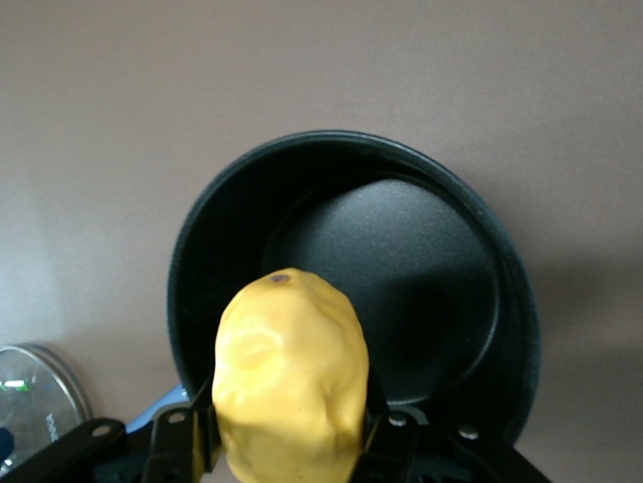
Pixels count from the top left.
Point to the potato.
Answer: 289,372
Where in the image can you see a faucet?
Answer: There isn't a faucet in this view.
Checking: how far is the point at 243,411 from my camera right now?
Answer: about 112 mm
At which pixel can you see the empty pot, and how far away, in mm?
Answer: 402,272, 204 mm
